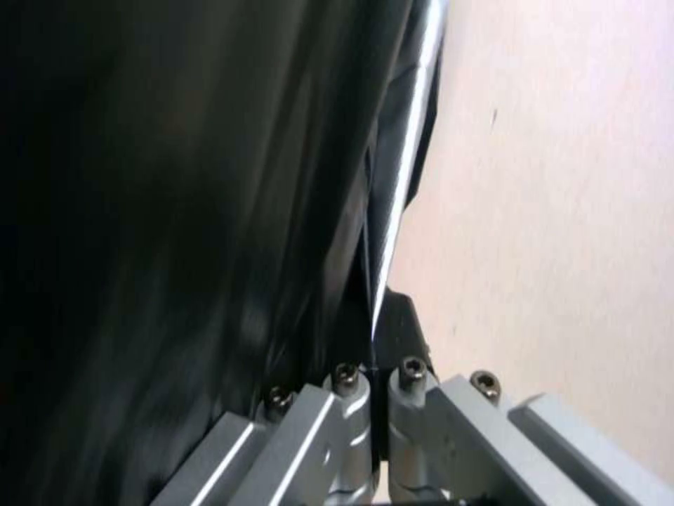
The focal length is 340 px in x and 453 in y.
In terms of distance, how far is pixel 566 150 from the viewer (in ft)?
1.074

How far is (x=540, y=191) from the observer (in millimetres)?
341

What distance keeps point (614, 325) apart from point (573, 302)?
0.133 ft

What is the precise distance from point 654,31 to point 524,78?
9.9 centimetres

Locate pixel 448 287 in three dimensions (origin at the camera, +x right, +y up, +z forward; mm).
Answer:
(128, -27, 393)

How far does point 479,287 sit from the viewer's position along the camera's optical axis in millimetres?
381

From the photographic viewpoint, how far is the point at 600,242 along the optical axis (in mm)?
332

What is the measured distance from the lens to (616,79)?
30.5cm

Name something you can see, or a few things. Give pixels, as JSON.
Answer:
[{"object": "bag", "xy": [210, 211]}]

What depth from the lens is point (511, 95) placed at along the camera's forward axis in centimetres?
33.5

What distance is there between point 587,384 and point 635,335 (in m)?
0.058

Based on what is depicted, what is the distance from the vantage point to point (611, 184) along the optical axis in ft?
1.052

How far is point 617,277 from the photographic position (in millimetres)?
333

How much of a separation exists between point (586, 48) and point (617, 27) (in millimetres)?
24

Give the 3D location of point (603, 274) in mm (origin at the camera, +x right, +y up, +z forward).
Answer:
(265, -13, 337)
